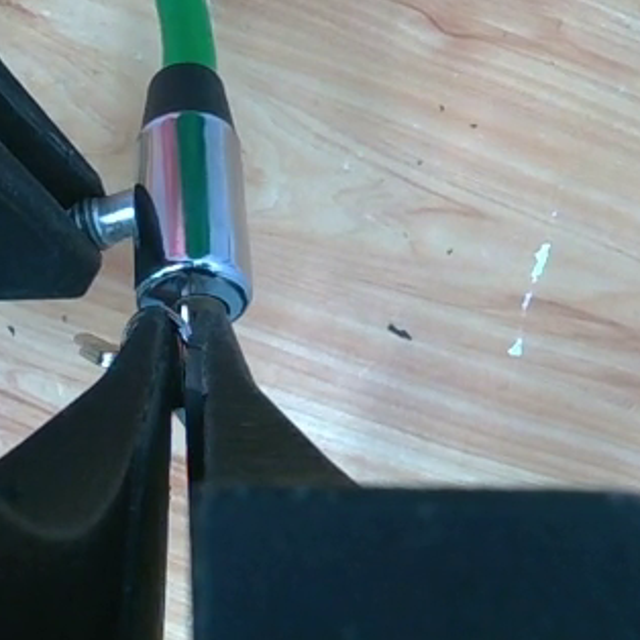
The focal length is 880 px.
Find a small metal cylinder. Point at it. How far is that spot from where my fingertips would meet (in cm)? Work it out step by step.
Where the fingertips would meet: pixel (191, 334), depth ≈ 14.9 cm
Small metal cylinder: pixel (194, 253), depth ≈ 15.1 cm
Ahead = object depth - fingertip depth = 15.1 - 14.9 = 0.2 cm
Right of the fingertips ≈ 0.0 cm
Down from the fingertips ≈ -1.4 cm
Distance = √(ahead² + right² + down²) = √(0.2² + 0.0² + (-1.4)²) = 1.4 cm
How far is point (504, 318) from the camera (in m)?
0.313
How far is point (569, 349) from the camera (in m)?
0.312
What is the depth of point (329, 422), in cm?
30.8
